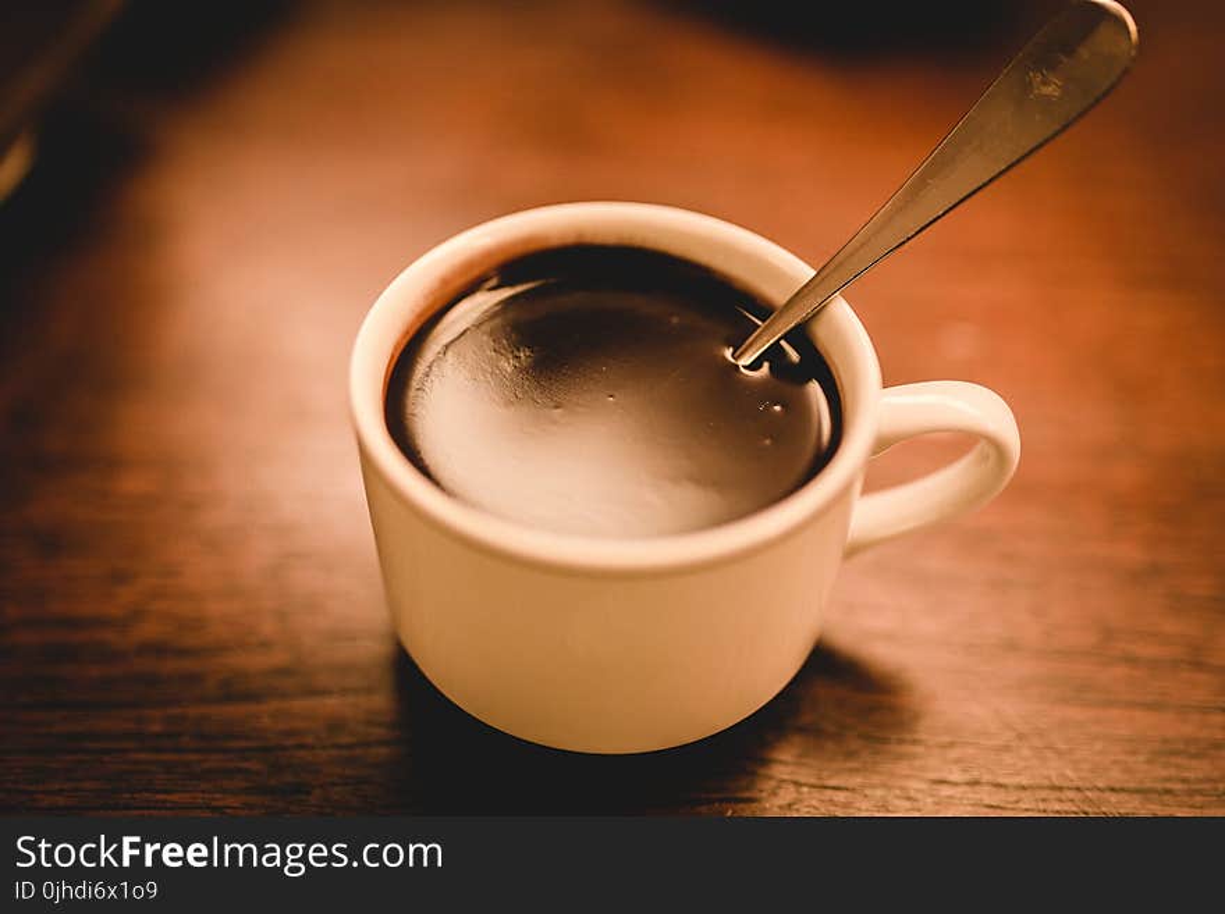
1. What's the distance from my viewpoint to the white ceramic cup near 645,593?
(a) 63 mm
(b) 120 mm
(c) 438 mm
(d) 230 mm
d
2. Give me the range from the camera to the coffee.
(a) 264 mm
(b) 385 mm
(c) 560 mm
a
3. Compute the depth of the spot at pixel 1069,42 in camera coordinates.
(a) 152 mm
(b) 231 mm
b
